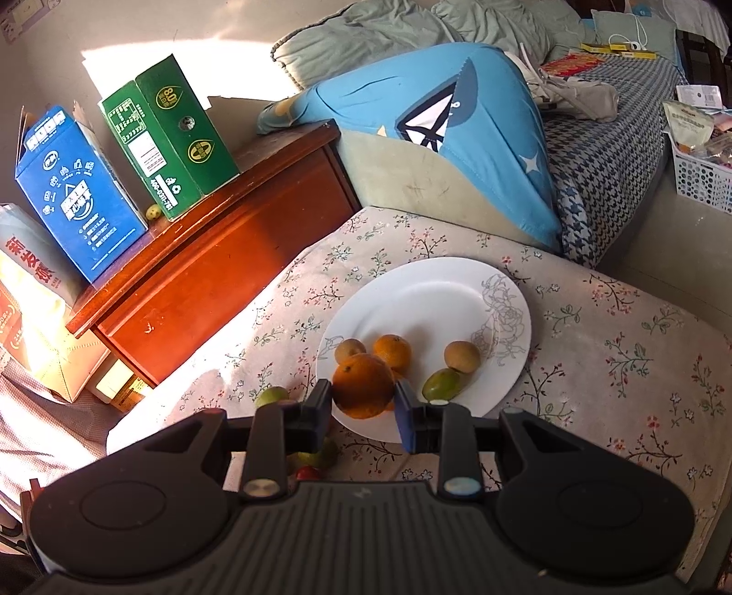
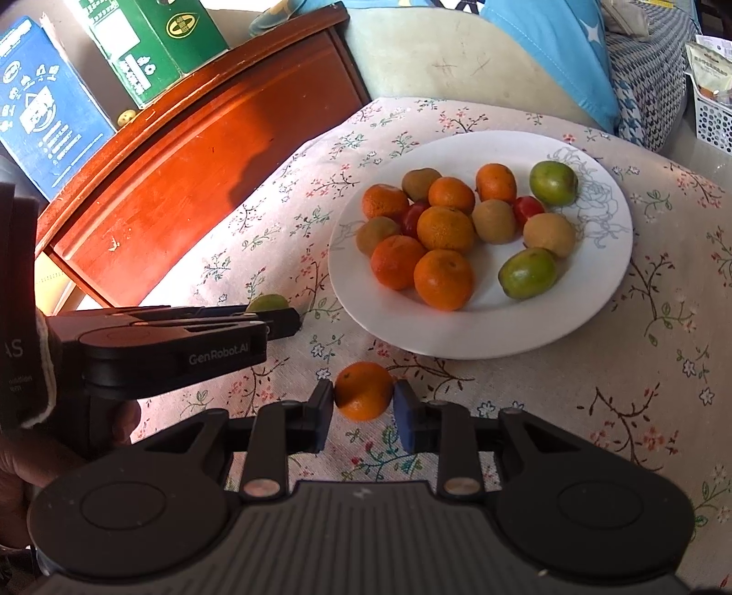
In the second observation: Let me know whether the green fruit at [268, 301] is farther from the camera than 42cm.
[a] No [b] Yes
a
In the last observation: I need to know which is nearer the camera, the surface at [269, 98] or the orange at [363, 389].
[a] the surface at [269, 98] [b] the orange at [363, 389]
b
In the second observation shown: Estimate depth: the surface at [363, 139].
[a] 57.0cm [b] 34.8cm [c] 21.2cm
b
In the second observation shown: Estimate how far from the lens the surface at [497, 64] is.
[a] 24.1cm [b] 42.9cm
a
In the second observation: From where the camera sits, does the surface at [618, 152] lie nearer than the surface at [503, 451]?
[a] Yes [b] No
b
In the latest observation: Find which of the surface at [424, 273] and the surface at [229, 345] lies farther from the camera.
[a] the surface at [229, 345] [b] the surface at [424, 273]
b
